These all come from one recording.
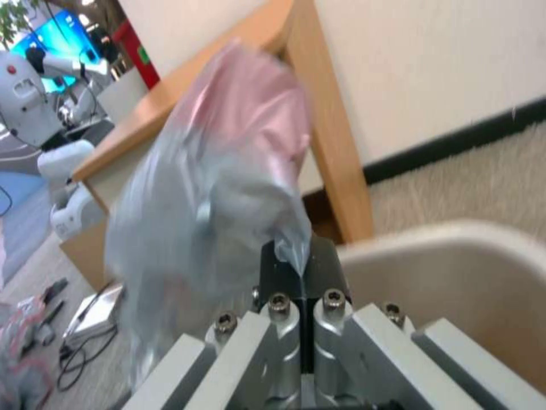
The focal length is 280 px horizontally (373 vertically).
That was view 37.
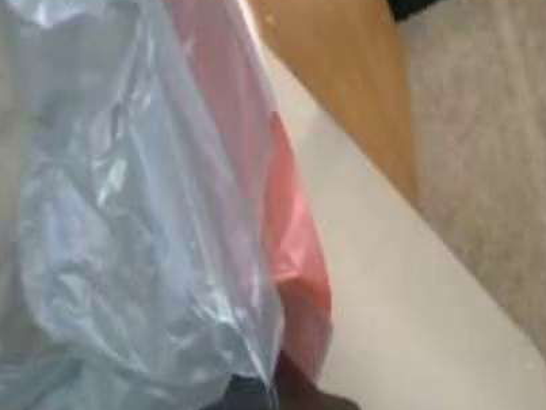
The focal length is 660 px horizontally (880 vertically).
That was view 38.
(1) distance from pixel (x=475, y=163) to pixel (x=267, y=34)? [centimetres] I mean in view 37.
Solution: Estimated: 60.6 cm.
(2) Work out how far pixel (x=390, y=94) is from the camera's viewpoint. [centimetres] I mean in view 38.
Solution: 68.6 cm, roughly.
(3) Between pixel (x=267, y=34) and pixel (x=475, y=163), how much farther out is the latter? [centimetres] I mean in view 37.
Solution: My estimate is 34.8 cm.
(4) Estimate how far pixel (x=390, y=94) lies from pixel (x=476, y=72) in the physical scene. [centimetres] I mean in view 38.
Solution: roughly 10.9 cm
